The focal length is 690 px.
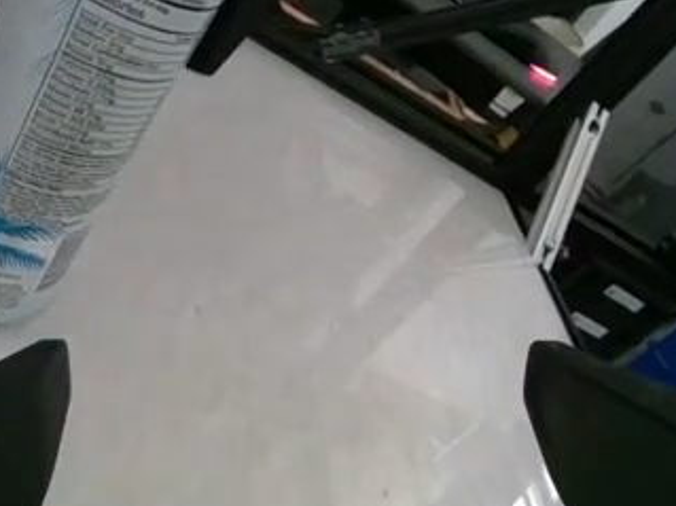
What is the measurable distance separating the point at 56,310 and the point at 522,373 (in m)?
0.28

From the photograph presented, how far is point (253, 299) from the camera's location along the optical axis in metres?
0.31

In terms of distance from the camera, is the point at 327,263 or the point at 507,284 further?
the point at 507,284

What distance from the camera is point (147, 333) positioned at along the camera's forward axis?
0.838ft

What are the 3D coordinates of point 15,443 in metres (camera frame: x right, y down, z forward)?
(-0.040, 0.024, 0.080)

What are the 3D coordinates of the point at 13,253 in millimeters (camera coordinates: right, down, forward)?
(-94, 0, 187)

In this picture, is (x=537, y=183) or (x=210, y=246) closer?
(x=210, y=246)

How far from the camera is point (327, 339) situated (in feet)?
1.07

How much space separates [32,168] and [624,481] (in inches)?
5.83

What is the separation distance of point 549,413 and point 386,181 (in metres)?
0.42

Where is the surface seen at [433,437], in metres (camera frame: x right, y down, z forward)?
(0.042, 0.084, 0.323)

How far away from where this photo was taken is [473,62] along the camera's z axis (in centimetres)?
79.8

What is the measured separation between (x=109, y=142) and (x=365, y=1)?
0.70m

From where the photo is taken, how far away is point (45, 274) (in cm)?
20.1

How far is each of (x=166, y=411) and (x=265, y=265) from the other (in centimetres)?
11.8

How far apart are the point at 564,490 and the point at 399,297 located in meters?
0.30

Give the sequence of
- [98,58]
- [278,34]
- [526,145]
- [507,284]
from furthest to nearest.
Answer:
[526,145] > [278,34] > [507,284] > [98,58]

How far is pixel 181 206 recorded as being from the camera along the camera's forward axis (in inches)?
13.05

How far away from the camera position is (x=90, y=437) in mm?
207

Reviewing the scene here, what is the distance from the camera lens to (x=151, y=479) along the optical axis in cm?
21.1

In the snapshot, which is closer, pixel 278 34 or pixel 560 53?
pixel 278 34

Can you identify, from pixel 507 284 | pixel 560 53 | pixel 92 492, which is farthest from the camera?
pixel 560 53

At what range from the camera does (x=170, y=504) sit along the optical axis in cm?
21.0
